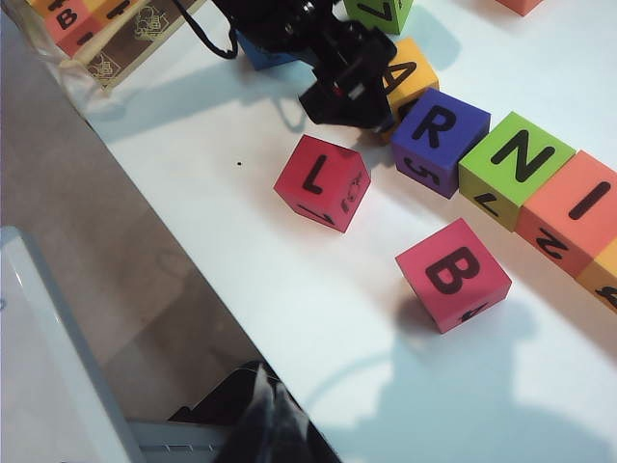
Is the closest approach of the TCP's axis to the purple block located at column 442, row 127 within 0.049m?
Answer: No
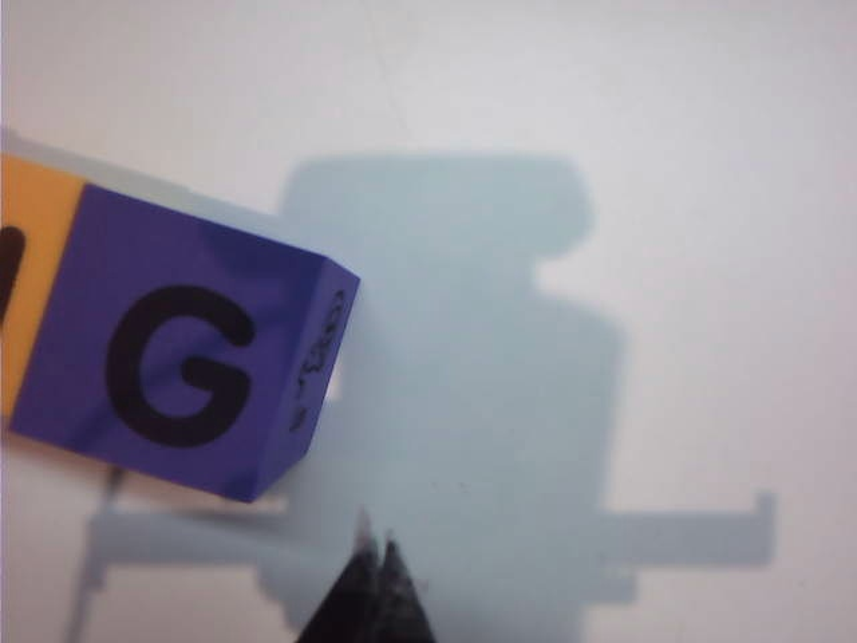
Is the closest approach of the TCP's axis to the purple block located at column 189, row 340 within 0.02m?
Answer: No
